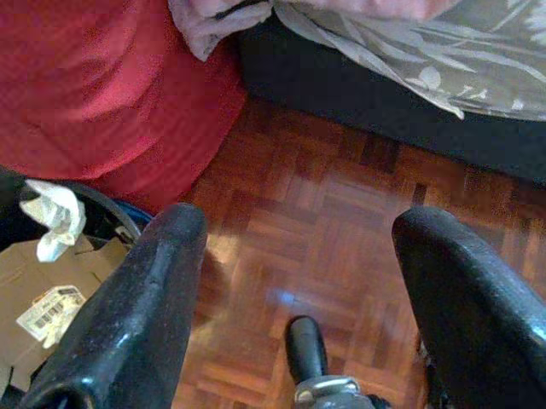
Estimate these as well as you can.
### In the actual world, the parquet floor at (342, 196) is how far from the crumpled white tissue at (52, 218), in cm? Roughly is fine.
51 cm

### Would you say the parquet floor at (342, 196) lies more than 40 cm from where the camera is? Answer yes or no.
yes

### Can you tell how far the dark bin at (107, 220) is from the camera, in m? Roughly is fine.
0.45 m

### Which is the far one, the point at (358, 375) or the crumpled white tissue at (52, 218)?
the point at (358, 375)

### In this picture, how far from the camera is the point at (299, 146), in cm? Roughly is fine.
74 cm

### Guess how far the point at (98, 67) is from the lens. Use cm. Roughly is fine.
31 cm

